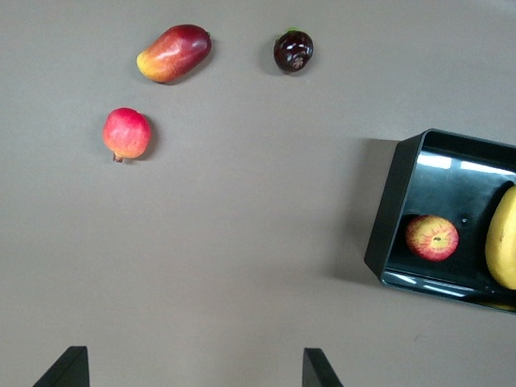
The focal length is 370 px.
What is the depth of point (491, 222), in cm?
61.0
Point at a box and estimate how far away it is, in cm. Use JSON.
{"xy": [445, 174], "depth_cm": 62.3}
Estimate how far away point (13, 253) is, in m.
0.684
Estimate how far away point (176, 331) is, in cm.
69.6
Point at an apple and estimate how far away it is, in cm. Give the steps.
Position in the image: (431, 235)
Edge pixels: (424, 259), (438, 216)
Size in the image = √((438 − 424)² + (259 − 216)²) = 45 px
Physical size ≈ 7.2 cm
Distance = focal length × physical size / size in the image = 370 × 7.2 / 45 = 59.2 cm
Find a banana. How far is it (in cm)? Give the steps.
Position in the image: (500, 246)
Edge pixels: (500, 200), (500, 284)
Size in the image = 284 − 200 = 84 px
Physical size ≈ 13.9 cm
Distance = focal length × physical size / size in the image = 370 × 13.9 / 84 = 61.2 cm
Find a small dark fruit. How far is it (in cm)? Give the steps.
Position in the image: (293, 49)
Edge pixels: (280, 37), (306, 63)
Size in the image = √((306 − 280)² + (63 − 37)²) = 37 px
Physical size ≈ 5.6 cm
Distance = focal length × physical size / size in the image = 370 × 5.6 / 37 = 56.0 cm
